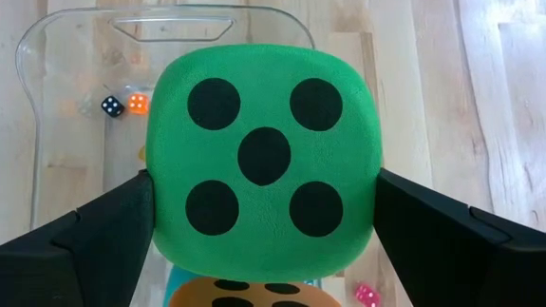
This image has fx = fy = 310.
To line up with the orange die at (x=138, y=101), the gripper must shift left.
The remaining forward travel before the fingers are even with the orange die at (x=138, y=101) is 17.2 cm.
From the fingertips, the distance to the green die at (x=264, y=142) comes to 2.0 cm.
